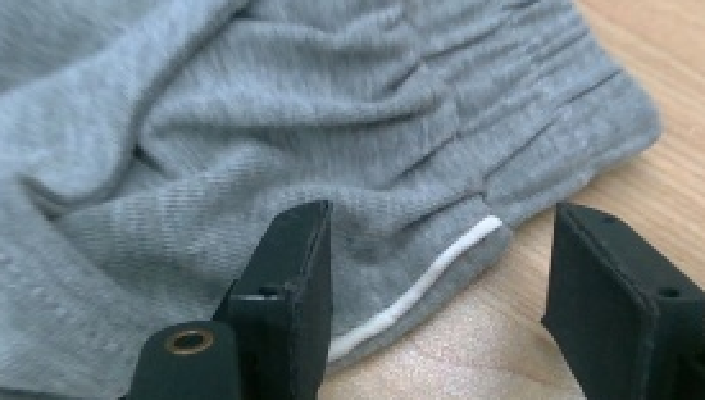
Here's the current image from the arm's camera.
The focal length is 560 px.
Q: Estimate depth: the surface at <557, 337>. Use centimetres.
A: 11.0 centimetres.
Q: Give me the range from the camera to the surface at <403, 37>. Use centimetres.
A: 13.2 centimetres.
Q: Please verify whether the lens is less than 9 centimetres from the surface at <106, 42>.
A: No.
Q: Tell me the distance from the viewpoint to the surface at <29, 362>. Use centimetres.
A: 9.6 centimetres.
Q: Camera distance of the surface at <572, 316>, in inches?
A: 3.4 inches.
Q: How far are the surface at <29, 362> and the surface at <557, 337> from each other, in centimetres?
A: 9.6 centimetres.
